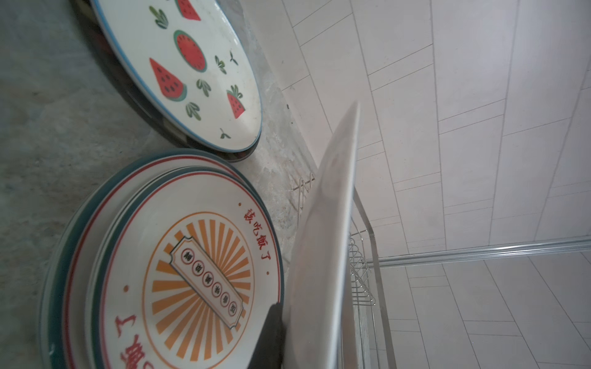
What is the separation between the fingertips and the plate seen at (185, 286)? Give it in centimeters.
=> About 9.5 cm straight-line.
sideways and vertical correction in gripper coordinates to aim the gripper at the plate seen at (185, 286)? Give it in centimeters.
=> You'd move 7.3 cm left and 3.7 cm down.
